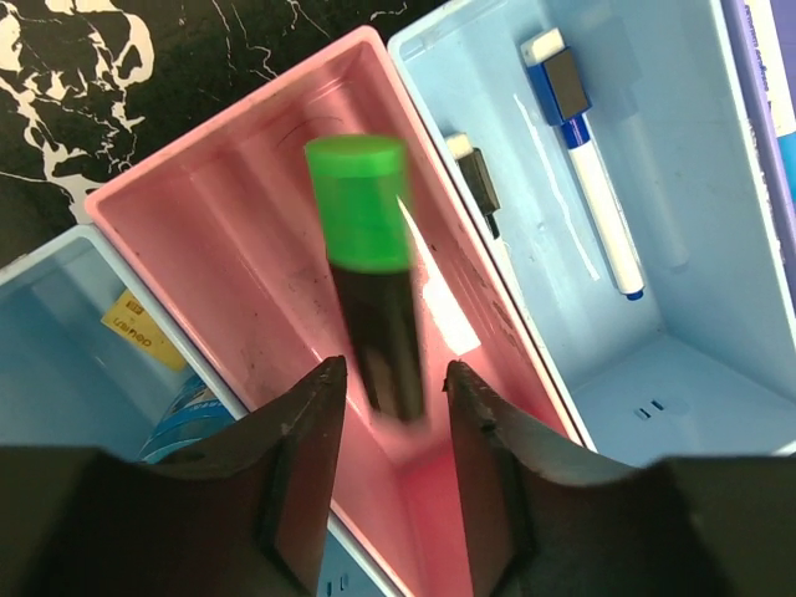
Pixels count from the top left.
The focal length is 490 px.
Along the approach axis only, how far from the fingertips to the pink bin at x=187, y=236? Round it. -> 3 cm
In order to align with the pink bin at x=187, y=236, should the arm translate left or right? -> left
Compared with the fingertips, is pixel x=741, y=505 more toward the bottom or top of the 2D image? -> bottom
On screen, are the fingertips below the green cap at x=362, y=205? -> yes
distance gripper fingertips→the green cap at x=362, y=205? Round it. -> 6 cm
